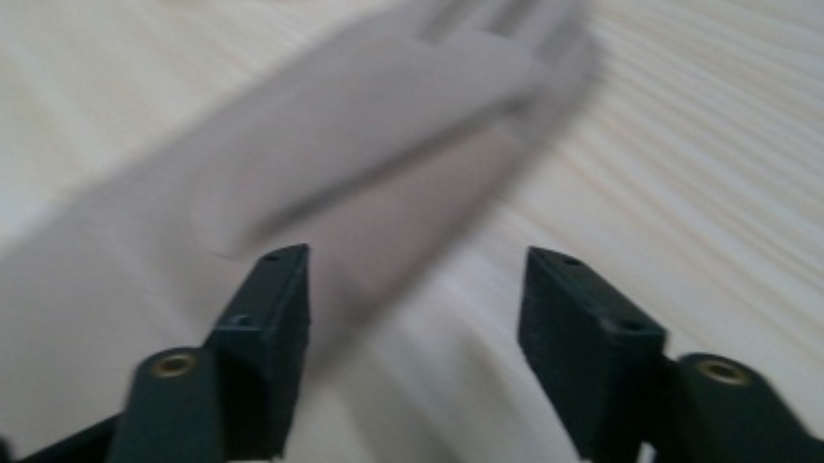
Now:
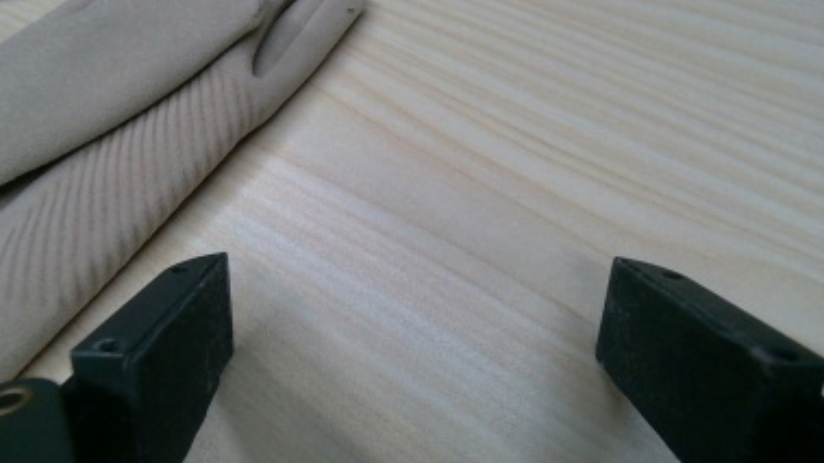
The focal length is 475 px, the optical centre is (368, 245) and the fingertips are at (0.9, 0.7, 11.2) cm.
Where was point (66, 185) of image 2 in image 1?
[350, 214]
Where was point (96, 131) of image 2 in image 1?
[381, 170]
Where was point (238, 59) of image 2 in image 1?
[498, 117]
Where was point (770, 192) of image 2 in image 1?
out of view
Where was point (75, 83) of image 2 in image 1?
[368, 124]
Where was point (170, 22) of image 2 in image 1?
[449, 76]
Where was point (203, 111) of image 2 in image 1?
[467, 165]
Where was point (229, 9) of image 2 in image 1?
[500, 71]
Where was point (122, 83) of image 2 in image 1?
[407, 131]
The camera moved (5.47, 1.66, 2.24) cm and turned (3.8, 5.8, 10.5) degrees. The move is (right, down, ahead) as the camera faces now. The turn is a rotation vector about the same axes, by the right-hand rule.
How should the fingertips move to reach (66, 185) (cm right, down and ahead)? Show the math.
In image 1: (350, 214)
Lens distortion: small
Without the rotation = (350, 214) rotated by (-3.8, -5.8, -10.5) degrees = (299, 254)
Parallax in x = 299 - 66 = 233 px
Pixels from centre = 299 - 368 = -69 px
Depth = (focal length * move right - pixels from centre * move ahead) / parallax = (475 * 5.47 - (-69) * 2.24) / 233 = (2598.25 - (-154.56)) / 233 = 2752.81 / 233 = 11.8 cm
Right of the camera = (x - centre x) * depth / focal length = (66 - 368) * 11.8 / 475 = -7.5 cm
Down from the camera = (y - centre y) * depth / focal length = (185 - 245) * 11.8 / 475 = -1.5 cm
From the fingertips = (right, down, depth) - fingertips = (-7.5, -1.5, 11.8) - (0.9, 0.7, 11.2) = (-8.4, -2.2, 0.6) cm
Between the fingers? no
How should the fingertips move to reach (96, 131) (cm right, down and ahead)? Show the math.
In image 1: (381, 170)
Lens distortion: small
Without the rotation = (381, 170) rotated by (-3.8, -5.8, -10.5) degrees = (322, 205)
Parallax in x = 322 - 96 = 226 px
Pixels from centre = 322 - 368 = -46 px
Depth = (focal length * move right - pixels from centre * move ahead) / parallax = (475 * 5.47 - (-46) * 2.24) / 226 = (2598.25 - (-103.04)) / 226 = 2701.29 / 226 = 12.0 cm
Right of the camera = (x - centre x) * depth / focal length = (96 - 368) * 12.0 / 475 = -6.9 cm
Down from the camera = (y - centre y) * depth / focal length = (131 - 245) * 12.0 / 475 = -2.9 cm
From the fingertips = (right, down, depth) - fingertips = (-6.9, -2.9, 12.0) - (0.9, 0.7, 11.2) = (-7.8, -3.6, 0.8) cm
Between the fingers? no
